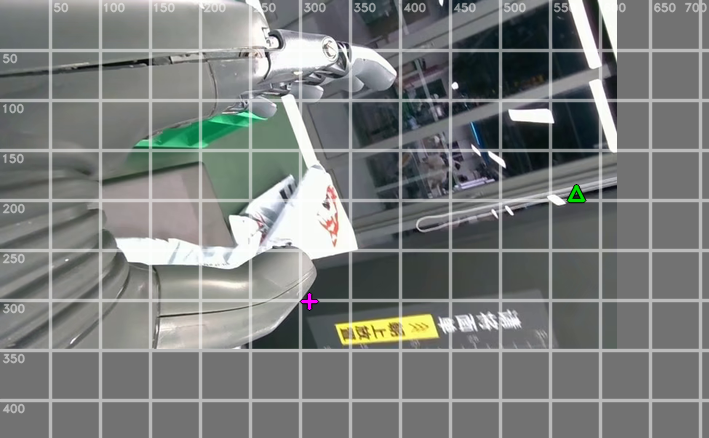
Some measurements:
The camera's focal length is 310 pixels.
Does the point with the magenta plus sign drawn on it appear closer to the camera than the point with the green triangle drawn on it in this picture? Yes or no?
Yes
